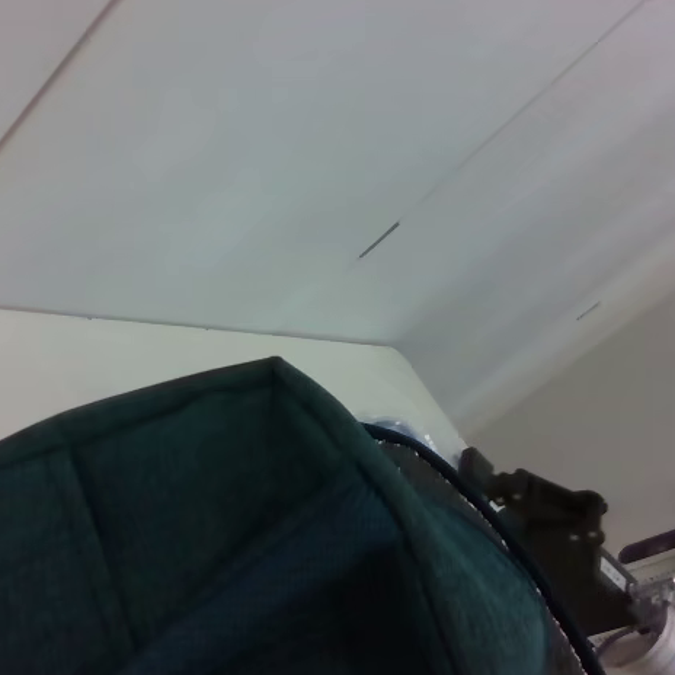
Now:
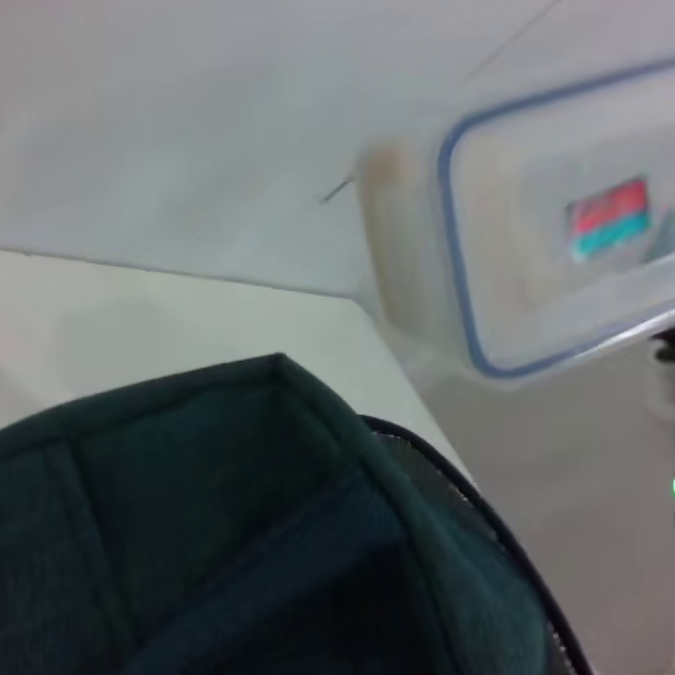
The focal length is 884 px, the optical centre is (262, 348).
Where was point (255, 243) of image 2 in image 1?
[299, 298]
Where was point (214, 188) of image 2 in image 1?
[260, 249]
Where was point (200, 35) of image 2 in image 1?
[245, 114]
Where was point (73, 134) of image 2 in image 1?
[131, 208]
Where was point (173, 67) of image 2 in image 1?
[221, 144]
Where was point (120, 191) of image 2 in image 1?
[173, 256]
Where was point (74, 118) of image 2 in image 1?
[132, 194]
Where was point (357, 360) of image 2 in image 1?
[401, 406]
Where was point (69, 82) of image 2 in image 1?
[128, 162]
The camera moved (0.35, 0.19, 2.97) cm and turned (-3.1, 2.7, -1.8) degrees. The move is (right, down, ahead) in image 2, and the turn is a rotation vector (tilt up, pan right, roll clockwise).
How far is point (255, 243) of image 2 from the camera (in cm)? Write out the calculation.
In image 1: (299, 298)
Lens distortion: small
Without the rotation = (299, 298) rotated by (3.1, -2.7, 1.8) degrees = (260, 250)
Disparity in y = 250 - 243 = 7 px, too small to triangulate
Depth by eye ≈ 68.7 cm
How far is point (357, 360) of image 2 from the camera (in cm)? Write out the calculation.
In image 1: (401, 406)
Lens distortion: small
Without the rotation = (401, 406) rotated by (3.1, -2.7, 1.8) degrees = (357, 362)
Disparity in y = 362 - 360 = 2 px, too small to triangulate
Depth by eye ≈ 84.7 cm
